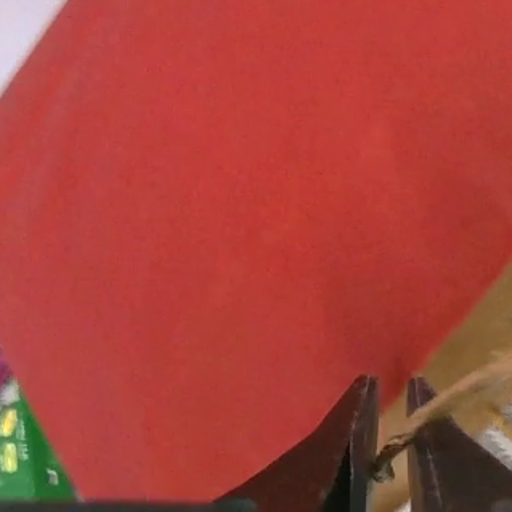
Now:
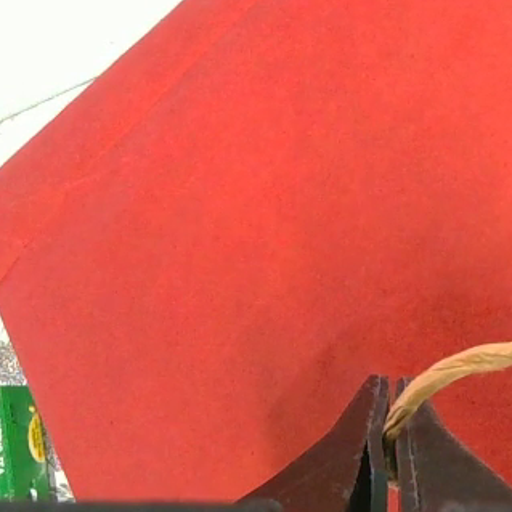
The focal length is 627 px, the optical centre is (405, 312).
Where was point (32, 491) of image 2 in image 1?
[51, 472]
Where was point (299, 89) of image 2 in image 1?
[183, 53]
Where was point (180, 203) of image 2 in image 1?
[92, 178]
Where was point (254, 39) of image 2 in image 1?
[146, 13]
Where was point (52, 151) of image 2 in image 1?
[2, 149]
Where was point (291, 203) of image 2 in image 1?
[177, 163]
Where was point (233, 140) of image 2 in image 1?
[131, 112]
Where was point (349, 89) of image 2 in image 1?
[224, 44]
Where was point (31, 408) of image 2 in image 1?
hidden
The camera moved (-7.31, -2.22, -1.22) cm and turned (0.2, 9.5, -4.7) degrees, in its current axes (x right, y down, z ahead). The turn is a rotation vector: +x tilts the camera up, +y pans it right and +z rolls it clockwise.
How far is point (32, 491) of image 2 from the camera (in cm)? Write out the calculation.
Same point in image 1: (51, 472)
Lens distortion: small
With the camera's turn undone = (51, 472) rotated by (-0.2, -9.5, 4.7) degrees = (-116, 456)
Shift in x = -116 − 32 = -148 px
Pixels from centre = -116 − 405 = -521 px
Depth = (focal length × move right − pixels from centre × move ahead) ÷ shift = (627 × (-7.31) − (-521) × (-1.22)) ÷ (-148) = (-4583.37 − 635.62) ÷ (-148) = -5218.99 ÷ (-148) = 35.3 cm
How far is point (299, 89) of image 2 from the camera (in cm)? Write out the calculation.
Same point in image 1: (183, 53)
Lens distortion: small
With the camera's turn undone = (183, 53) rotated by (-0.2, -9.5, 4.7) degrees = (83, 13)
Shift in x = 83 − 299 = -216 px
Pixels from centre = 83 − 405 = -322 px
Depth = (focal length × move right − pixels from centre × move ahead) ÷ shift = (627 × (-7.31) − (-322) × (-1.22)) ÷ (-216) = (-4583.37 − 392.84) ÷ (-216) = -4976.21 ÷ (-216) = 23.0 cm
